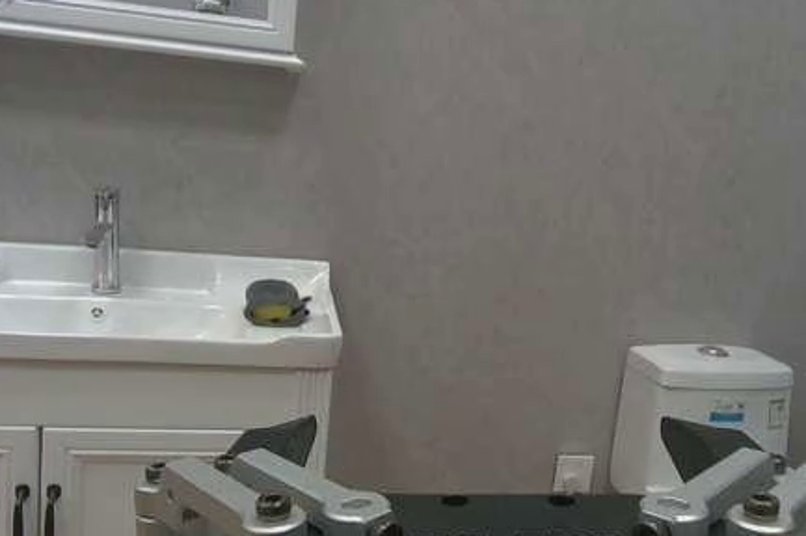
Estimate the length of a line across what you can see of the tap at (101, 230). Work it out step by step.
Physical size ≈ 18.9 cm
Edge pixels: (100, 188), (103, 293)
Apparent size = √((103 − 100)² + (293 − 188)²) = 105 px
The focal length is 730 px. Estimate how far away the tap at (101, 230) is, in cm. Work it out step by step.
Depth = focal length × physical size / apparent size = 730 × 18.9 / 105 = 131.4 cm
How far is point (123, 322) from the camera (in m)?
1.261
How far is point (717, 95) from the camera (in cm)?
160.2
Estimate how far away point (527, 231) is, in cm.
156.0
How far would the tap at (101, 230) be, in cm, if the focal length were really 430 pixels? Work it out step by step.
Depth = focal length × physical size / apparent size = 430 × 18.9 / 105 = 77.4 cm
